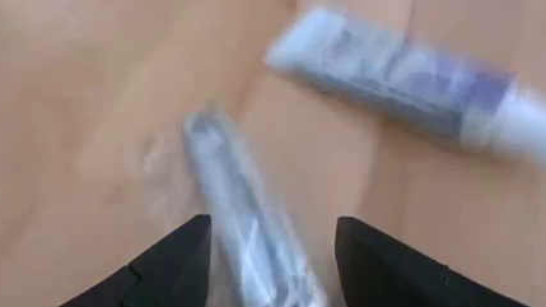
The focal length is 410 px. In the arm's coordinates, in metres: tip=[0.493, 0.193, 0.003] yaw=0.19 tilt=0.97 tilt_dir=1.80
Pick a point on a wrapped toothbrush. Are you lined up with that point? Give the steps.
Wrapped toothbrush: pixel (248, 232)
Where the gripper would land if lowered vertically: (281, 235)
Gap right in the image ≈ -0.009 m
Gap up in the image ≈ 0.001 m
Image right, in the arm's axes = (cos(yaw), sin(yaw)) = (cos(0.19), sin(0.19)) = (0.982, 0.189)
Image up, in the arm's axes = (-sin(yaw), cos(yaw)) = (-0.189, 0.982)
Move = gap right × image right + gap up × image up = -0.009 × (0.982, 0.189) + 0.001 × (-0.189, 0.982) = (-0.009, -0.001) m
New position = tip + move = (0.493, 0.193) + (-0.009, -0.001) = (0.484, 0.192) m
Length of the move = √((-0.009)² + (-0.001)²) = 0.009 m
Lined up (within 0.02 m)? 0.009 < 0.02, so yes
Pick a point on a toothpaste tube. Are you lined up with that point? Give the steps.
Toothpaste tube: pixel (424, 89)
Where the gripper would land if lowered vertically: (281, 235)
Gap right in the image ≈ 0.048 m
Gap up in the image ≈ 0.046 m
Image right, in the arm's axes = (cos(yaw), sin(yaw)) = (cos(0.19), sin(0.19)) = (0.982, 0.189)
Image up, in the arm's axes = (-sin(yaw), cos(yaw)) = (-0.189, 0.982)
Move = gap right × image right + gap up × image up = 0.048 × (0.982, 0.189) + 0.046 × (-0.189, 0.982) = (0.038, 0.054) m
New position = tip + move = (0.493, 0.193) + (0.038, 0.054) = (0.531, 0.247) m
Length of the move = √(0.038² + 0.054²) = 0.066 m
Lined up (within 0.02 m)? 0.066 ≥ 0.02, so no
